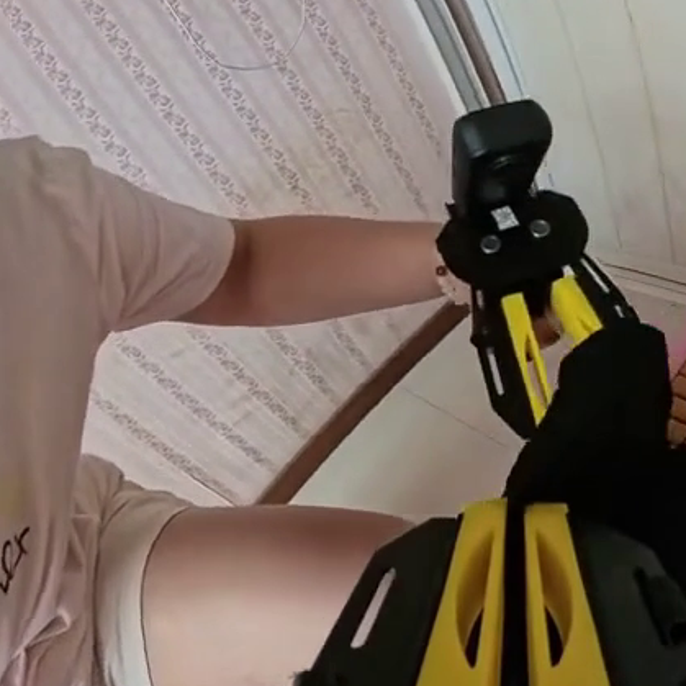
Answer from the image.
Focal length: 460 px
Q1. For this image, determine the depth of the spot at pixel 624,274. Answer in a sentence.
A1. Measured from the camera, the spot at pixel 624,274 is 98.9 centimetres away.

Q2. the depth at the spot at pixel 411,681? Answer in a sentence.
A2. The distance between the lens and the spot at pixel 411,681 is 5.8 centimetres.

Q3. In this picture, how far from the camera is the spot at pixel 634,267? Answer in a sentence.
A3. In this image, the depth of the spot at pixel 634,267 is roughly 95.6 centimetres.

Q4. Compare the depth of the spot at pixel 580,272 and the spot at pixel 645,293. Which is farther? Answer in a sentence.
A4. Given the spot at pixel 580,272 and the spot at pixel 645,293, the farther one from the lens is the spot at pixel 645,293.

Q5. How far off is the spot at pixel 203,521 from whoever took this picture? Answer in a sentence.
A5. Seen from the camera, the spot at pixel 203,521 lies at a depth of 33.2 centimetres.

